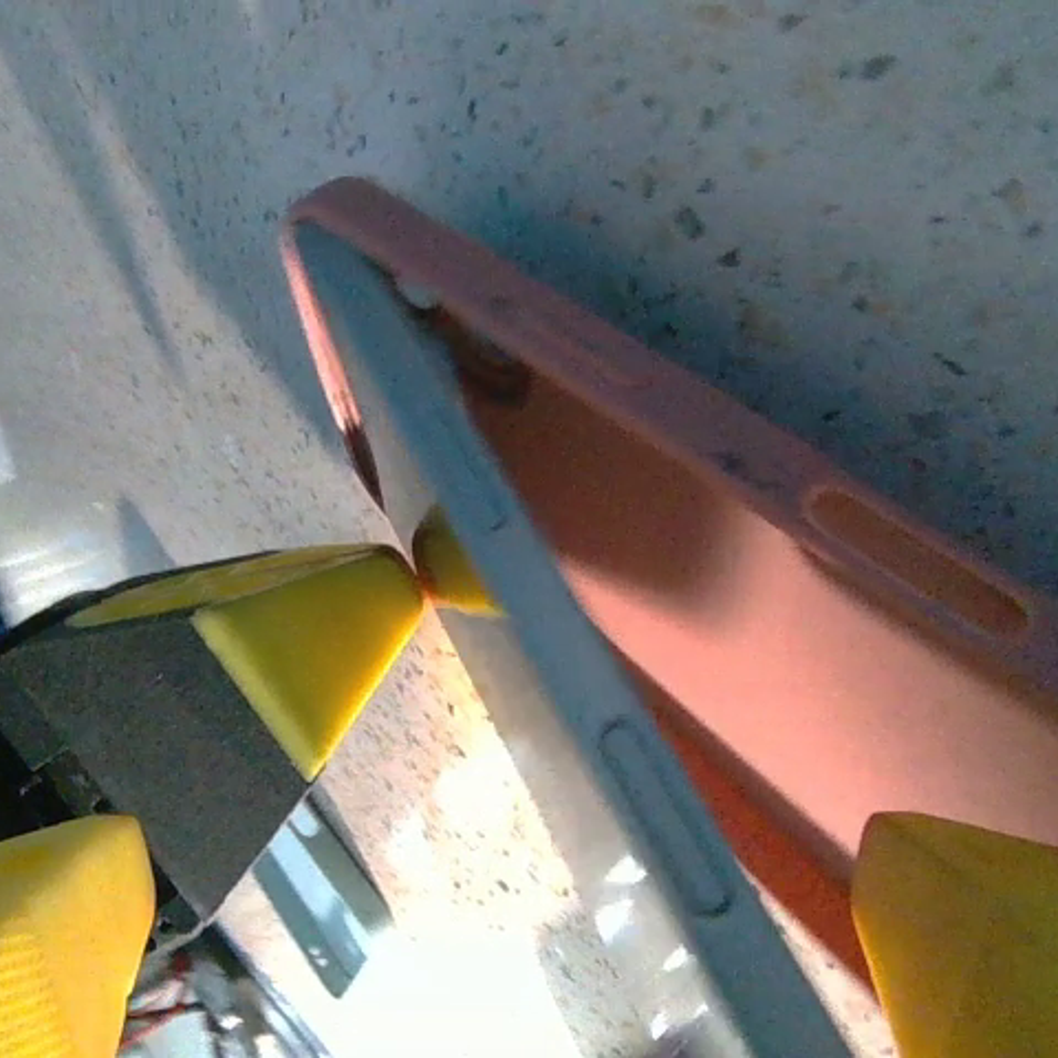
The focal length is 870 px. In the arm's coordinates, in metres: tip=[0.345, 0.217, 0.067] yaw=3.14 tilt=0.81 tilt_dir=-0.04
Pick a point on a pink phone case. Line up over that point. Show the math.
Pink phone case: pixel (986, 728)
Spot straight below the gripper: (773, 660)
Offset right in the picture ≈ 0.031 m
Offset up in the picture ≈ 0.011 m, after correcting for the viewing angle (in raw pixels, the point is below the landing spot)
Picture right, in the arm's axes = (cos(yaw), sin(yaw)) = (cos(3.14), sin(3.14)) = (-1.000, 0.002)
Picture up, in the arm's axes = (-sin(yaw), cos(yaw)) = (-0.002, -1.000)
Move = offset right · picture right + offset up · picture up = 0.031 · (-1.000, 0.002) + 0.011 · (-0.002, -1.000) = (-0.031, -0.011) m
Goal = tip + move = (0.345, 0.217) + (-0.031, -0.011) = (0.314, 0.206) m
Distance to move = √((-0.031)² + (-0.011)²) = 0.033 m
Already lined up (within 0.02 m)? 0.033 ≥ 0.02, so no
